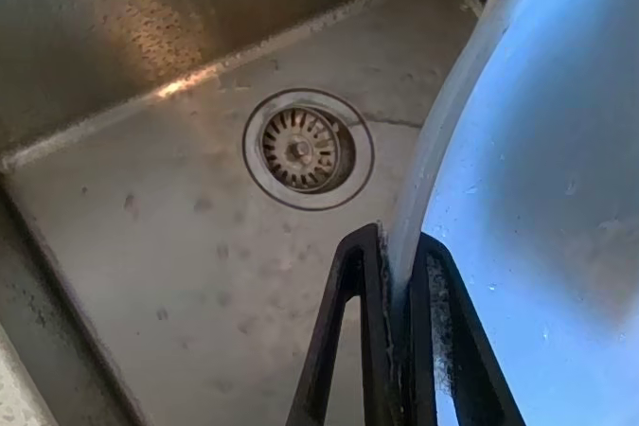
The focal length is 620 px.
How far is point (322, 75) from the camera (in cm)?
55.3
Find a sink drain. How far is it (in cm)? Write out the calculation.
Pixel: (308, 145)
Edges: (243, 150), (372, 150)
Span in pixels = 372 − 243 = 129 px
Physical span ≈ 11.3 cm
Distance from the camera = focal length × physical span / span in pixels = 620 × 11.3 / 129 = 54.3 cm
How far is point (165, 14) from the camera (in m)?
0.45
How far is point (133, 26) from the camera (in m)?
0.43
